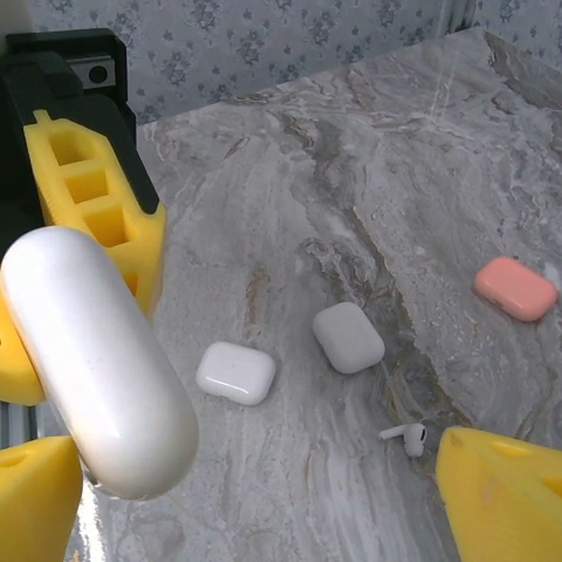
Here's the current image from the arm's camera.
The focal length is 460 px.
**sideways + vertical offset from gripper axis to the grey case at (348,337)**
2.9 inches right; 4.8 inches down.

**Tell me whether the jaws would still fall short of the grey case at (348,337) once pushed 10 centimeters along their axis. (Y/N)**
Y.

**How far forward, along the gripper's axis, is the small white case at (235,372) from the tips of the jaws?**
8.7 inches.

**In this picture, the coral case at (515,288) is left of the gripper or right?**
Right.

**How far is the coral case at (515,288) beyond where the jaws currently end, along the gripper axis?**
10.4 inches.

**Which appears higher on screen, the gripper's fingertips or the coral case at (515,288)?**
The coral case at (515,288).

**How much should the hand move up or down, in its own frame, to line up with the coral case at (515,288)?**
3.6 inches down.

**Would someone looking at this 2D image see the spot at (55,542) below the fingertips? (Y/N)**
Y.

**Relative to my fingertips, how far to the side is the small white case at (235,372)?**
0.6 inches left.

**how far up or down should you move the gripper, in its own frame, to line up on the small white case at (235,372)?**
5.6 inches down.

